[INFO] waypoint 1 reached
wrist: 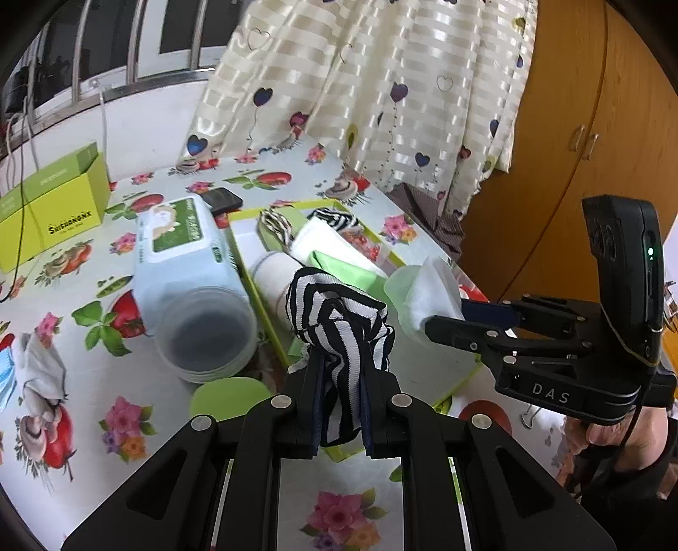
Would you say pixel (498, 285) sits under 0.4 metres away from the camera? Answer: no
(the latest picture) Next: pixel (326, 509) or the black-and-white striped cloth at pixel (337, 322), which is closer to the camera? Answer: the black-and-white striped cloth at pixel (337, 322)
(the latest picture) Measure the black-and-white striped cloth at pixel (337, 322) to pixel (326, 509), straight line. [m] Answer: 0.138 metres
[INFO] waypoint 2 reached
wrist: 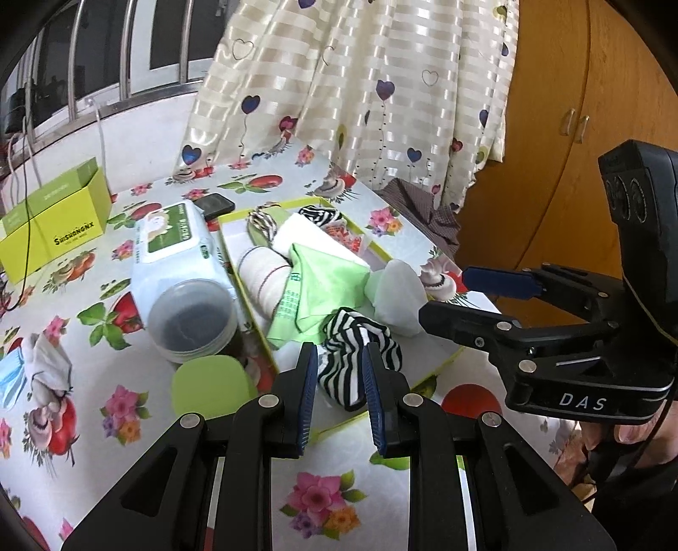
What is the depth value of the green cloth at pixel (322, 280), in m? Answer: 0.233 metres
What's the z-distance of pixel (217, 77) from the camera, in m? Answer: 0.370 metres
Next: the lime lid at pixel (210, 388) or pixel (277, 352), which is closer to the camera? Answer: the lime lid at pixel (210, 388)
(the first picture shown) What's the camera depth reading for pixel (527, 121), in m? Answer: 0.575 metres
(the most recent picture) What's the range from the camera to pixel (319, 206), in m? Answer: 0.366 metres
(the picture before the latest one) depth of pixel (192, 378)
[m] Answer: 0.127 metres
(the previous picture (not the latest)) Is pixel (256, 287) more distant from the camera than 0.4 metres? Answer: no
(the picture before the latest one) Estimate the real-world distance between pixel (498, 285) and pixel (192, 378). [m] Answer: 1.050 metres
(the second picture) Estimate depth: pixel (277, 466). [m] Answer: 0.147 metres
